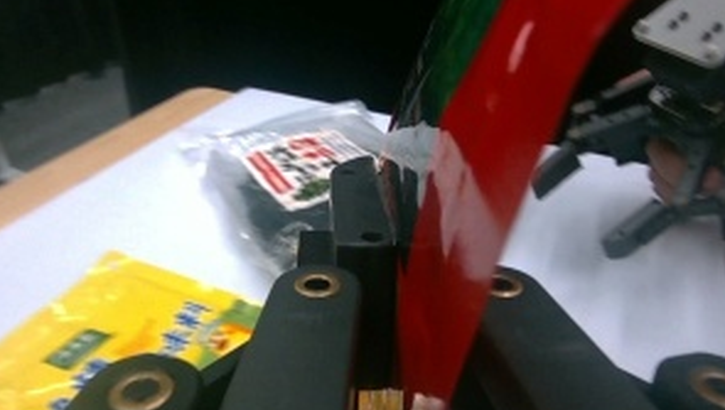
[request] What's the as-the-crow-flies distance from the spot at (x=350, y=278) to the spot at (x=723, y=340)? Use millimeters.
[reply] 350
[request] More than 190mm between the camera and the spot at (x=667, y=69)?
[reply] yes
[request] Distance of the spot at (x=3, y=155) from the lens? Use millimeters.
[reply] 1711
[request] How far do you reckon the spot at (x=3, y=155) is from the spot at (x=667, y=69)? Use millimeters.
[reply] 1943
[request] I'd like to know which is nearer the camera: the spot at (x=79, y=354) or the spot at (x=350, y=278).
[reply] spot at (x=350, y=278)
